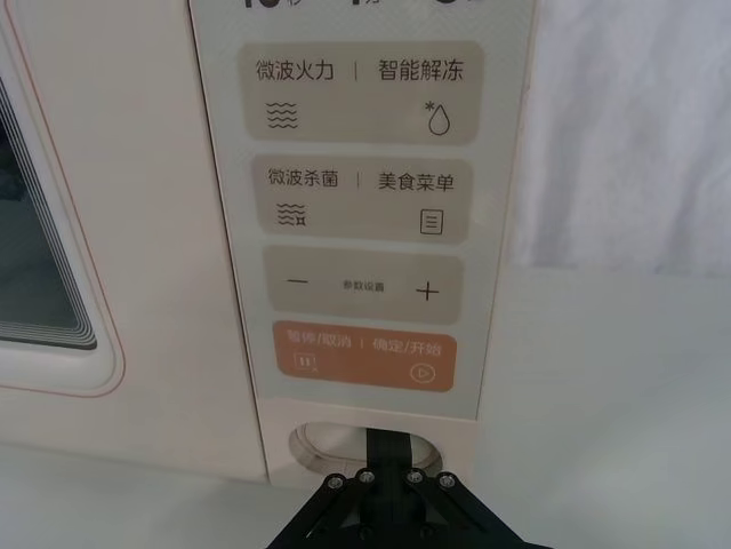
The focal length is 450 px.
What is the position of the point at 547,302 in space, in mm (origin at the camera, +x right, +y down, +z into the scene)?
(139, 19, 341)

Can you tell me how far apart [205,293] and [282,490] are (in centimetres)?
10.9

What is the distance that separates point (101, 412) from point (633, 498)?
235mm

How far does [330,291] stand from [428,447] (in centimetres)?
7.8

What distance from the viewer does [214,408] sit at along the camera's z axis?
17.2cm

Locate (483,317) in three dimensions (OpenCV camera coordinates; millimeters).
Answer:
(35, 12, 131)

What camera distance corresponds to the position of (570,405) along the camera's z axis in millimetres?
249

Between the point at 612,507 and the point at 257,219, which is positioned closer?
the point at 257,219

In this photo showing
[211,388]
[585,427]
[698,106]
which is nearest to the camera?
[211,388]

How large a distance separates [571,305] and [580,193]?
150 mm

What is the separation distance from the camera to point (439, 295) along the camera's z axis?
13.0 cm

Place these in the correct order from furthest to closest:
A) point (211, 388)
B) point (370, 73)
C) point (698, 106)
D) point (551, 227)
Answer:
point (551, 227)
point (698, 106)
point (211, 388)
point (370, 73)

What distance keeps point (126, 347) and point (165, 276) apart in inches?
1.58

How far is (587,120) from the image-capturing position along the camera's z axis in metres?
0.40

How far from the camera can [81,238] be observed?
0.15 m

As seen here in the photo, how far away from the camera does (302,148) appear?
116 mm

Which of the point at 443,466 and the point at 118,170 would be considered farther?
the point at 443,466

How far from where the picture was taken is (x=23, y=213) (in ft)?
0.49

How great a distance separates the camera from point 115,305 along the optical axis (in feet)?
0.51

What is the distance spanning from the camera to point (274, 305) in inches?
5.60

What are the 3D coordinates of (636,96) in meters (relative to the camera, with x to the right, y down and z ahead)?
(0.236, -0.156, 0.386)

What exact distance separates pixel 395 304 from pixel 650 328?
26.1 cm

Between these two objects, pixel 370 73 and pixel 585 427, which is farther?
pixel 585 427
